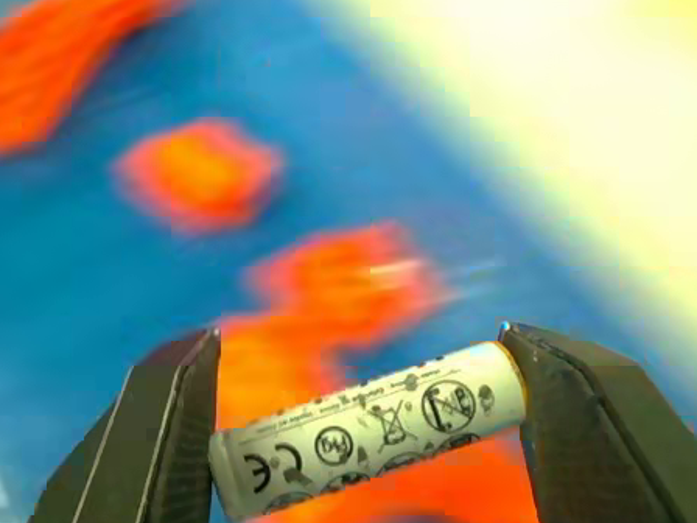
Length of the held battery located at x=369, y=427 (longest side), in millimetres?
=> close to 47 mm
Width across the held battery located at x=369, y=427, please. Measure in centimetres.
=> I'd put it at 1.3 cm.
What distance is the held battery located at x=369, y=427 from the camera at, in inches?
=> Maybe 3.5 in.
